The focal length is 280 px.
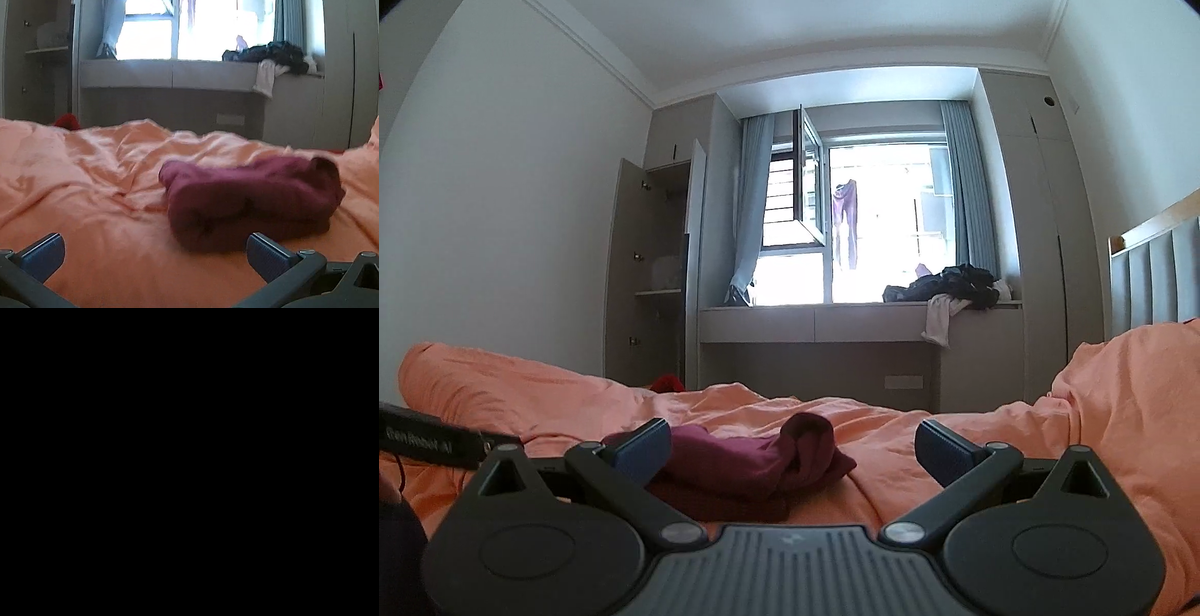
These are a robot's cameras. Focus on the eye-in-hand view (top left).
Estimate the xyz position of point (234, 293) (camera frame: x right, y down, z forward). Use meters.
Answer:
(0.043, 0.125, 0.231)

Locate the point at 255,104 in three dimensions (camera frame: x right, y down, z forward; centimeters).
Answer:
(53.3, -39.9, 220.0)

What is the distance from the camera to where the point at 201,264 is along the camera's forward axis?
255 millimetres

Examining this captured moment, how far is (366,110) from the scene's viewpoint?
188.2cm

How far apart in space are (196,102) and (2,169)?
213.3 centimetres

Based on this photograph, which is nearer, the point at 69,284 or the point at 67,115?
the point at 69,284

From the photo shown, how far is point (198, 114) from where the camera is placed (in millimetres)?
2474

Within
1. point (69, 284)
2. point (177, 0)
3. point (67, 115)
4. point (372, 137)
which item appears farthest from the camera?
point (177, 0)

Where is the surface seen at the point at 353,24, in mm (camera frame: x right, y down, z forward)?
(1310, -1009, 1756)

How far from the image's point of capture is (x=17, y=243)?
0.25 meters

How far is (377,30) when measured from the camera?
1741 mm

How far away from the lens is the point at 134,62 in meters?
1.90

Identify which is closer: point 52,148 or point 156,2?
point 52,148

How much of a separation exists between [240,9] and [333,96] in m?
1.36

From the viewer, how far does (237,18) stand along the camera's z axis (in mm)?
2597

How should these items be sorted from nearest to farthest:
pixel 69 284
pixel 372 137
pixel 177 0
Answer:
pixel 69 284, pixel 372 137, pixel 177 0

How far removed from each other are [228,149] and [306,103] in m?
1.42

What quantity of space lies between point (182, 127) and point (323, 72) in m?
1.29

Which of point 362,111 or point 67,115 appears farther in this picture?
point 362,111

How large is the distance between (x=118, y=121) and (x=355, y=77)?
6.727 feet

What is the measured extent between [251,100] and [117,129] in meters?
1.68

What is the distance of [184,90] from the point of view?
95.28 inches

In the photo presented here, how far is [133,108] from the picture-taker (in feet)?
8.05
